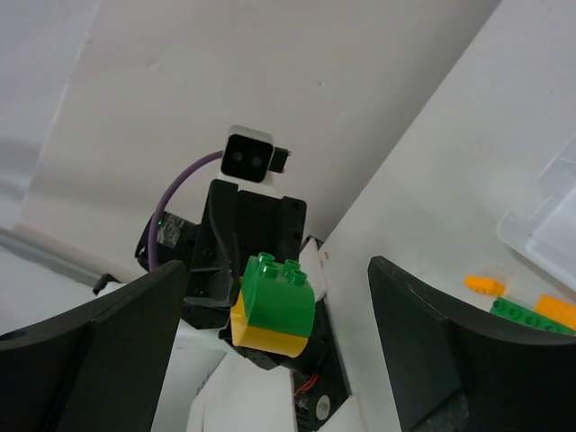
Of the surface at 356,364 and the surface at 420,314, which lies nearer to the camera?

surface at 420,314

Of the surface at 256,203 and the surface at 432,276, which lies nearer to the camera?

surface at 256,203

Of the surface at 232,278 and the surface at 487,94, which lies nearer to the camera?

surface at 232,278

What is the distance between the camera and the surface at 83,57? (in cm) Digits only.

59.7

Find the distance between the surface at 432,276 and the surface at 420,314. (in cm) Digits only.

34.3

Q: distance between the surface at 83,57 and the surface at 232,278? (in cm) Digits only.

58.7

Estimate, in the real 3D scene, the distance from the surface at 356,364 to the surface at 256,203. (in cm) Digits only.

26.6

